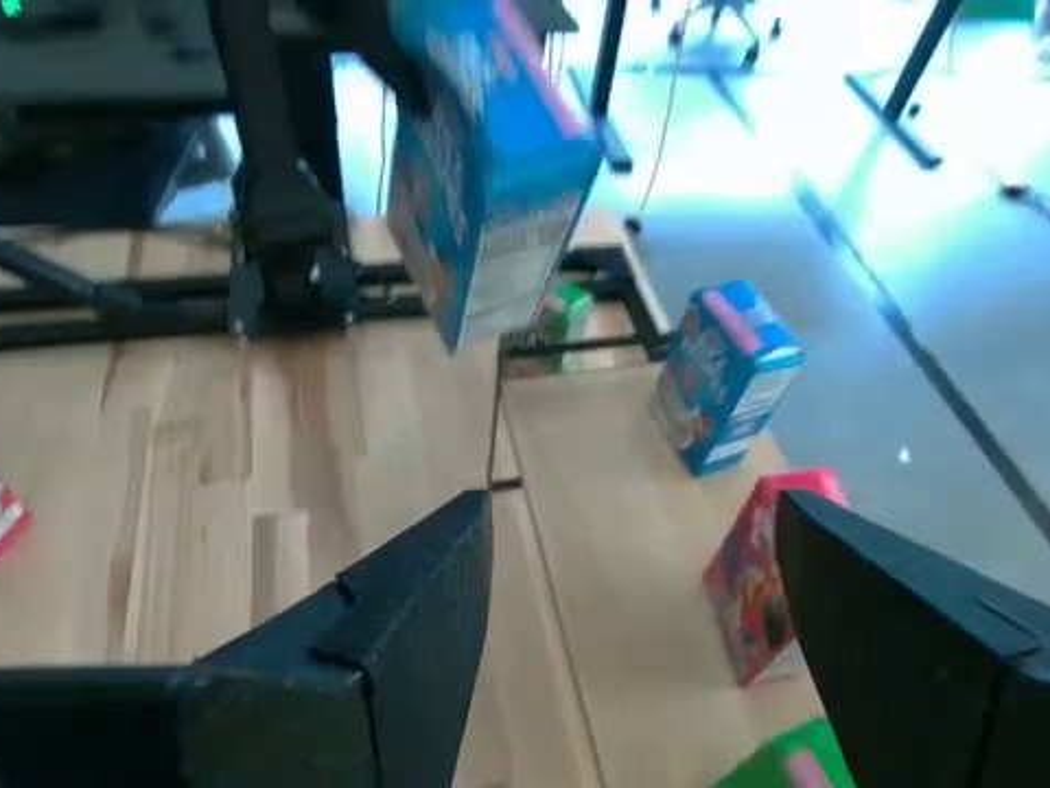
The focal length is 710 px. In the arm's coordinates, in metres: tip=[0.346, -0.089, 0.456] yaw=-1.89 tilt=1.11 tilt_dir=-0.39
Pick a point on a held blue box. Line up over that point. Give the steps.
Held blue box: at (486, 187)
Where the gripper would land: below the picture
Gap right in the picture: about -0.034 m
Gap up in the picture: about 0.126 m
Picture right, in the arm's axes = (cos(yaw), sin(yaw)) = (cos(-1.89), sin(-1.89)) = (-0.314, -0.949)
Picture up, in the arm's axes = (-sin(yaw), cos(yaw)) = (0.949, -0.314)
Move = gap right * picture right + gap up * picture up = -0.034 * (-0.314, -0.949) + 0.126 * (0.949, -0.314) = (0.130, -0.007) m
Goal = tip + move = (0.346, -0.089) + (0.130, -0.007) = (0.476, -0.096) m
Length of the move = sqrt(0.130^2 + (-0.007)^2) = 0.130 m
Lined up before the move (within 0.02 m)? 0.130 >= 0.02, so no
